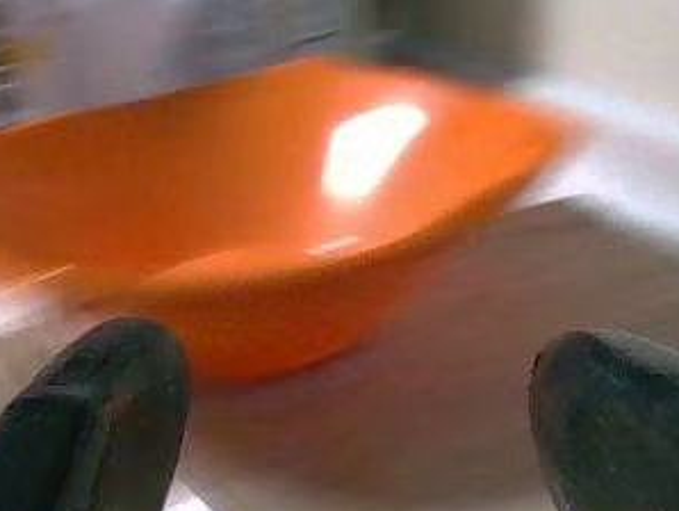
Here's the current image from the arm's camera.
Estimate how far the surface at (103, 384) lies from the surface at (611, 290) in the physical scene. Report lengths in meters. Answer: Roughly 0.237 meters.
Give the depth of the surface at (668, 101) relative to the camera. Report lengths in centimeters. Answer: Roughly 34.6 centimeters.
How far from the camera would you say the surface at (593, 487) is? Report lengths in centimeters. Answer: Roughly 9.0 centimeters.
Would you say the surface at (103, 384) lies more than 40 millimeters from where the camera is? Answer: Yes.
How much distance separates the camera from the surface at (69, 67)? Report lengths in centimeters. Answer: Roughly 36.6 centimeters.
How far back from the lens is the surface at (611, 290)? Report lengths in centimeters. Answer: Roughly 29.2 centimeters.
